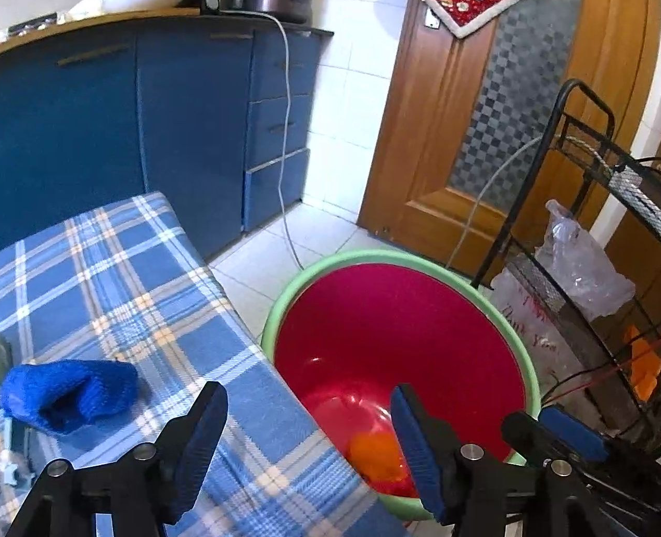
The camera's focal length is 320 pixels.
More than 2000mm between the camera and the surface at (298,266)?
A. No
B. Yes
A
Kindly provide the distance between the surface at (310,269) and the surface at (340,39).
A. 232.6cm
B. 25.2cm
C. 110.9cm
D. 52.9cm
C
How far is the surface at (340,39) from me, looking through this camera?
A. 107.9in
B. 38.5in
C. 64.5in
B
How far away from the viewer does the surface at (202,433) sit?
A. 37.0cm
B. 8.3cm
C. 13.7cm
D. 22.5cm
B
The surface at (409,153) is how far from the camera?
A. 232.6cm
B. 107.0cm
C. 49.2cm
B
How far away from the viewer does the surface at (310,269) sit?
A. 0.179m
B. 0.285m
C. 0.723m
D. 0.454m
B
